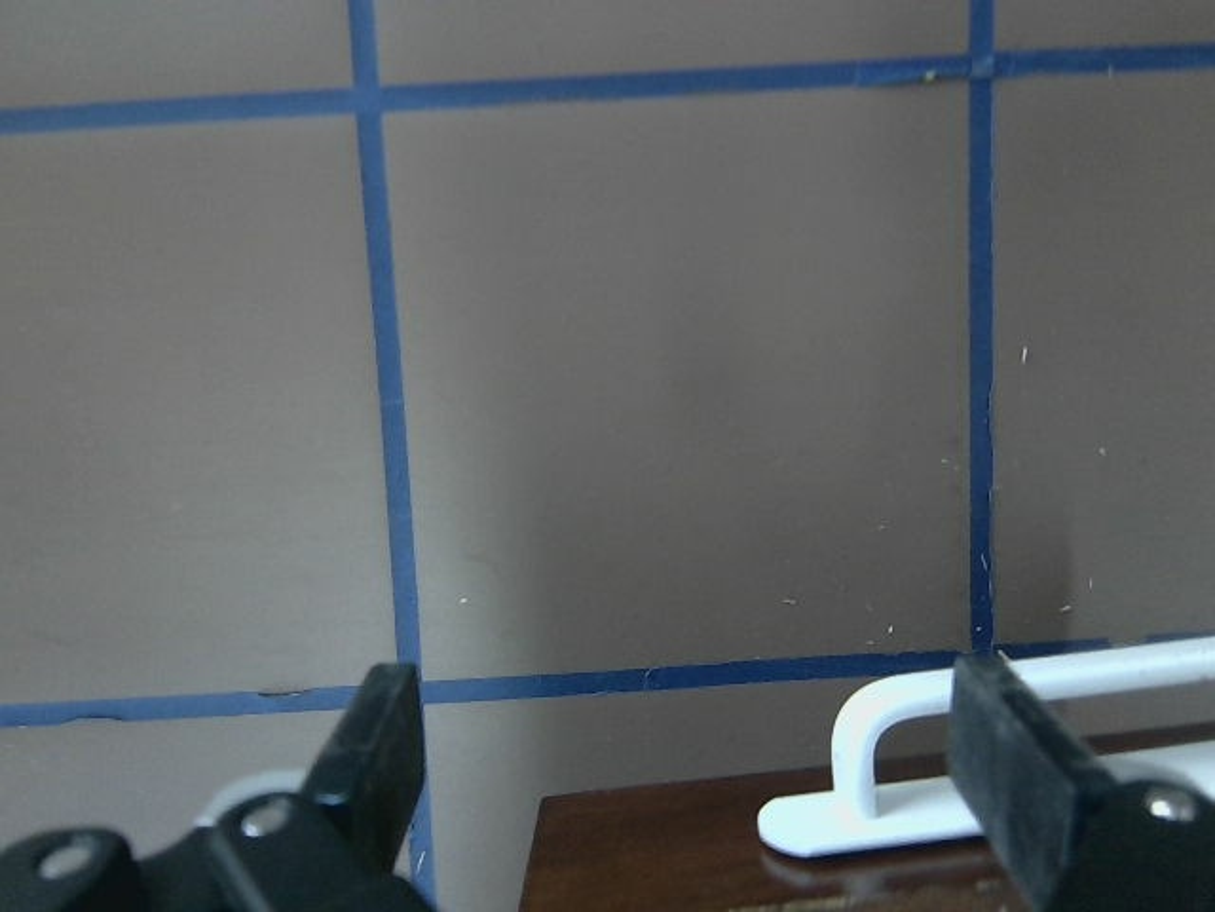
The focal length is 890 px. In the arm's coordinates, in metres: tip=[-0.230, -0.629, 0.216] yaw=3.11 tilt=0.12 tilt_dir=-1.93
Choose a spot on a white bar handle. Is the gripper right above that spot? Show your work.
White bar handle: at (917, 694)
Going straight down, the gripper lands at: (643, 502)
Offset right in the picture ≈ 0.064 m
Offset up in the picture ≈ -0.030 m
Picture right, in the arm's axes = (cos(yaw), sin(yaw)) = (cos(3.11), sin(3.11)) = (-1.000, 0.032)
Picture up, in the arm's axes = (-sin(yaw), cos(yaw)) = (-0.032, -1.000)
Move = offset right × picture right + offset up × picture up = 0.064 × (-1.000, 0.032) + (-0.030) × (-0.032, -1.000) = (-0.063, 0.032) m
Target = tip + move = (-0.230, -0.629) + (-0.063, 0.032) = (-0.293, -0.597) m
Length of the move = √((-0.063)² + 0.032²) = 0.071 m
Lined up (within 0.02 m)? 0.071 ≥ 0.02, so no
